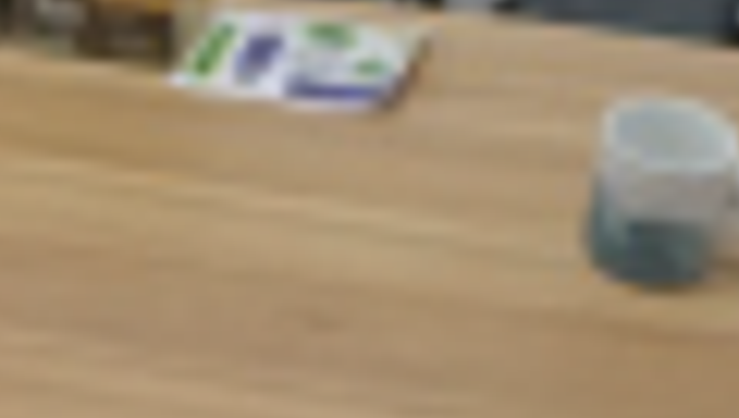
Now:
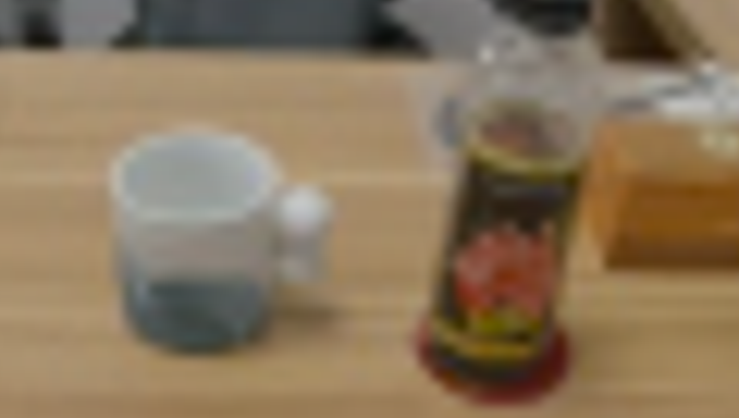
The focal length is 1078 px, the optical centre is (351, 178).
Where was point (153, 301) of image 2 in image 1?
[626, 237]
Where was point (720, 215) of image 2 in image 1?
out of view
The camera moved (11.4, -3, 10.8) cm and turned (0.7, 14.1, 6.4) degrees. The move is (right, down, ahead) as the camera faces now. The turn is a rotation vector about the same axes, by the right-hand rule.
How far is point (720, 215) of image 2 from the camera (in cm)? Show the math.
In image 1: out of view, so can't triangulate
Estimated depth ~ 66.9 cm
